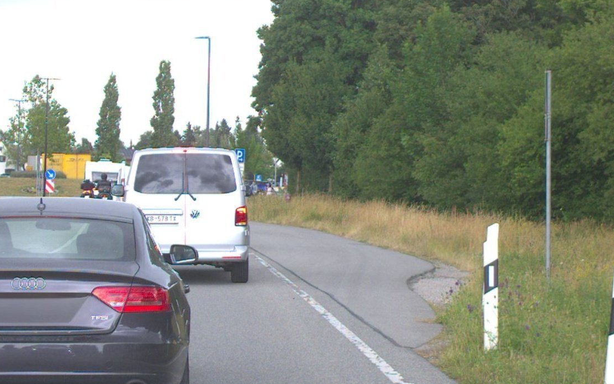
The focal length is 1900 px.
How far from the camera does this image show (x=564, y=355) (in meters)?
15.6

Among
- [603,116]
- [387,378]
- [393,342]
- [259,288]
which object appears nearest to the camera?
[387,378]

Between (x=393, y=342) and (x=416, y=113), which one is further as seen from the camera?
(x=416, y=113)

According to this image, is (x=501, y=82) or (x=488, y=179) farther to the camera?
(x=488, y=179)

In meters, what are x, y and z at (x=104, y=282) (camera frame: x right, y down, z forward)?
(-1.11, 0.49, 10.41)

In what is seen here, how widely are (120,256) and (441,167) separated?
54377mm

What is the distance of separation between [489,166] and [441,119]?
5959mm

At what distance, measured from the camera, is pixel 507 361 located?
15.9 meters

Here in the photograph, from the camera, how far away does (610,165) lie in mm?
52484

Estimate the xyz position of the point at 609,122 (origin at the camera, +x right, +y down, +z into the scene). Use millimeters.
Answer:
(7229, -1652, 45697)

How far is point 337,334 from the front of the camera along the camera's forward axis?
19.0m

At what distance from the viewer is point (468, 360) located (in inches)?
628

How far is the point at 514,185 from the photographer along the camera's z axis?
57110mm

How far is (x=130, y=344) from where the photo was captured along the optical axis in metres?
10.3

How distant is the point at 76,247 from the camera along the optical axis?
35.2ft

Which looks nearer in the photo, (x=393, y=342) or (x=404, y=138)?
(x=393, y=342)

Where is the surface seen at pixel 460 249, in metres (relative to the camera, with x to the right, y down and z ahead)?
(3.37, 1.24, 41.84)

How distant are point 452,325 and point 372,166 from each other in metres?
57.4

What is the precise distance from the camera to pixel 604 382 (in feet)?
45.4

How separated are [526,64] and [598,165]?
11152 millimetres

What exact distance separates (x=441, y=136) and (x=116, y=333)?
54481 mm

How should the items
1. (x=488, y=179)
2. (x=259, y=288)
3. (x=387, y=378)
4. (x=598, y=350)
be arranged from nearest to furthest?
(x=387, y=378), (x=598, y=350), (x=259, y=288), (x=488, y=179)

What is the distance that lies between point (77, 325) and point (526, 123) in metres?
45.5
